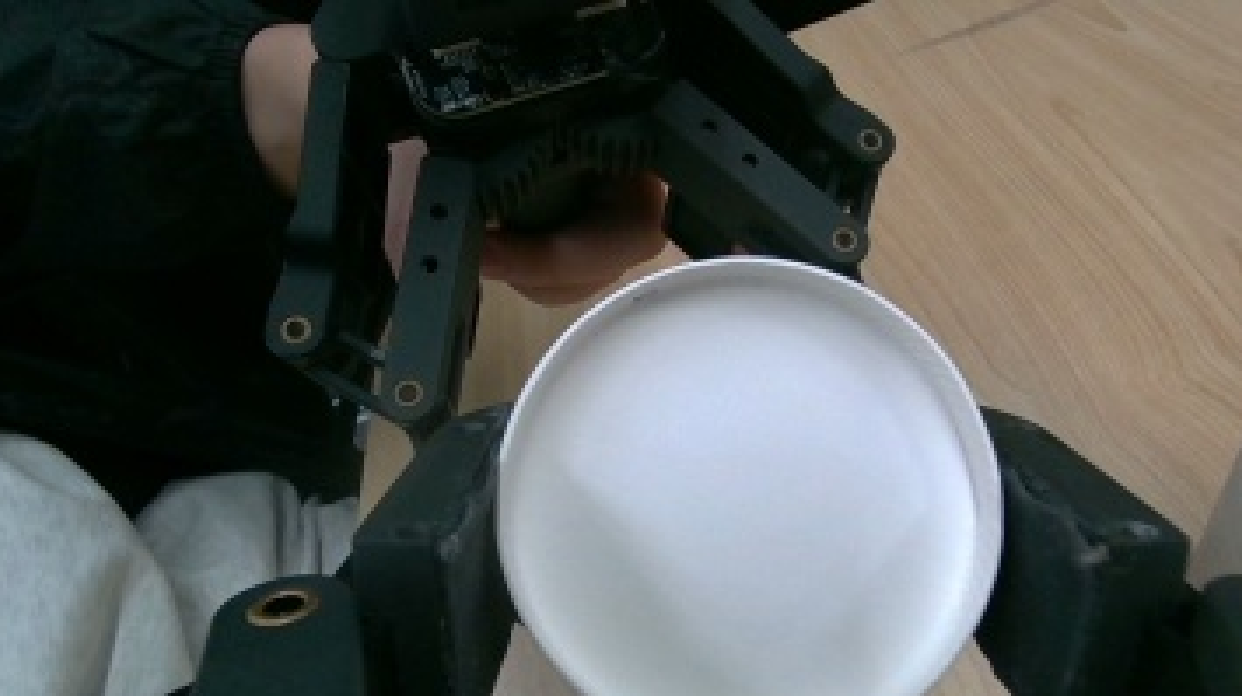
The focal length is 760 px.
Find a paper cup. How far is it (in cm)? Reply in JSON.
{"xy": [750, 487], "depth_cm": 8.1}
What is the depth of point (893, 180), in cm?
34.6
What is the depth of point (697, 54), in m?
0.159
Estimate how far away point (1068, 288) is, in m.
0.280
